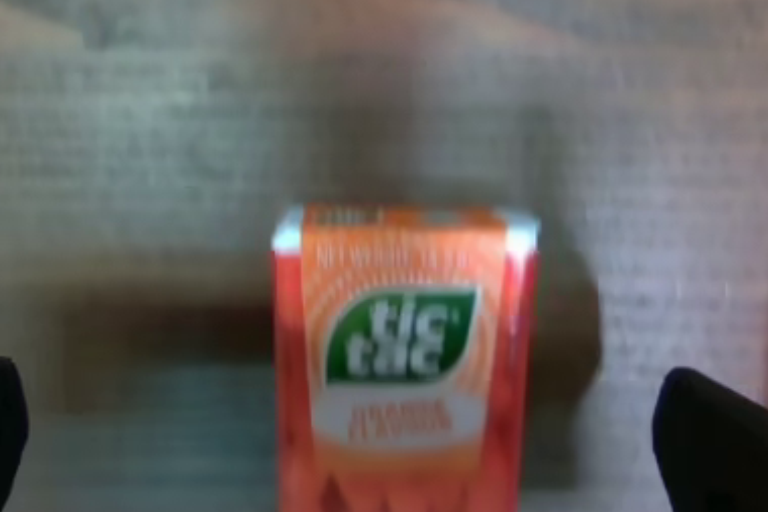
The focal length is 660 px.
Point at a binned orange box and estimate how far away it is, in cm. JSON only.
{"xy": [405, 280], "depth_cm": 9.0}
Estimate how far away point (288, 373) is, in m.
0.093
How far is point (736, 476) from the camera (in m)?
0.073
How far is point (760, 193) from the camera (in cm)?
10.6
